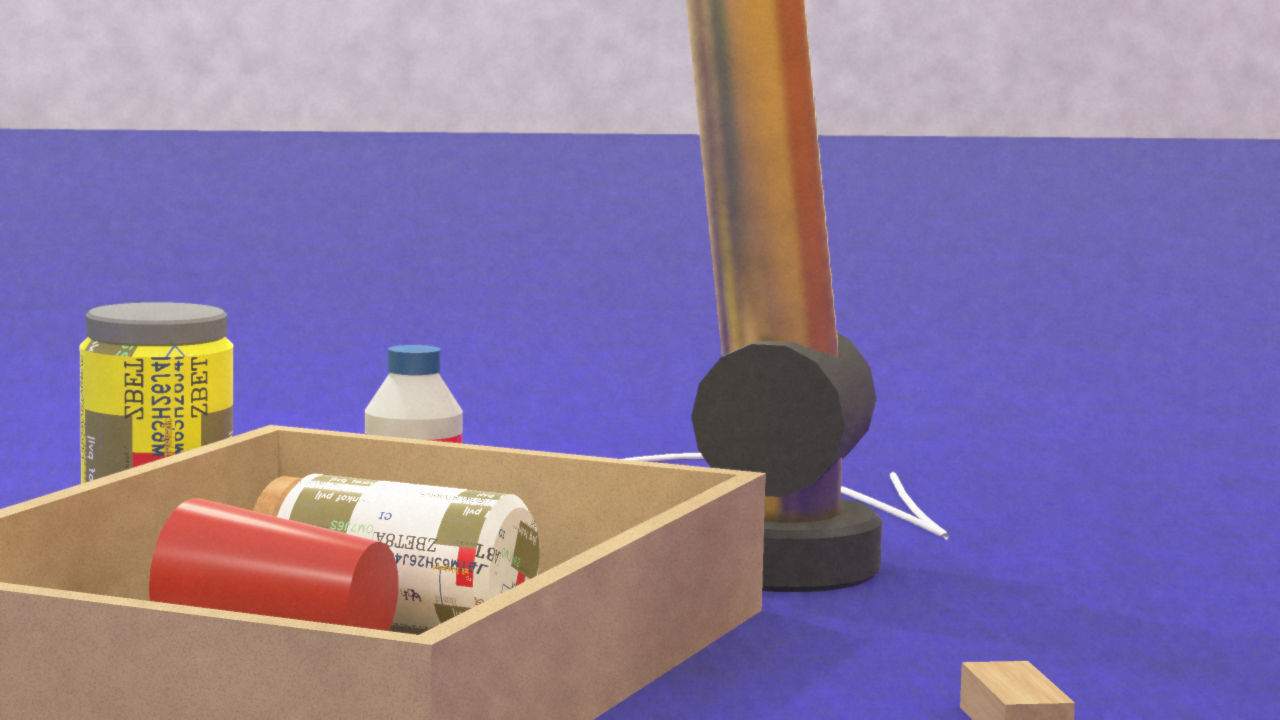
Can you estimate how far the cup at <272, 567> is from the block at <1011, 693>? Roughly is fine.

0.4 metres

I need to know: is the block at <1011, 693> nearer the camera than the spot at pixel <1049, 578> is?

yes

Going by depth from the camera, is the cup at <272, 567> the nearer one relative to the spot at pixel <404, 126>?

yes

Estimate how far from the lens the spot at pixel <412, 485> is. Roughly is fine.

1.4 metres

How far from the spot at pixel <412, 485> is the spot at pixel <1049, 578>? Roughly is fine.

0.4 metres

What depth does the camera see the spot at pixel <885, 314> at? Roughly is fine.

2.7 metres

Is the gap between the camera and the spot at pixel <485, 498> smaller than 2.7 metres?

yes

